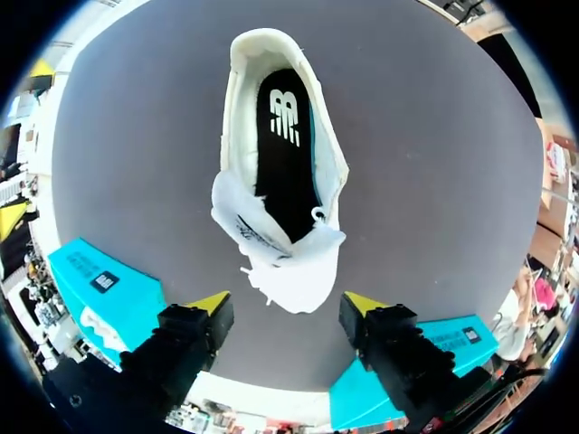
Depth estimate for pixel (x=423, y=260), please.

24.1 cm.

If I'm looking through this camera, how far away is the shoe at (x=282, y=172)?

18.2 cm.

How much is the distance from pixel (x=303, y=281) to the shoe at (x=282, y=172)?

10.9 cm.

Of pixel (x=251, y=102) and pixel (x=209, y=334), which has the smaller depth?

Pixel (x=209, y=334).

How far does the camera sit from pixel (x=411, y=198)?

21.6 cm.

Going by depth from the camera, is pixel (x=363, y=283) the nearer one relative to pixel (x=303, y=281)? Write 1 for yes and 0 for no.

0

the depth at pixel (x=199, y=206)?

23.7 cm.

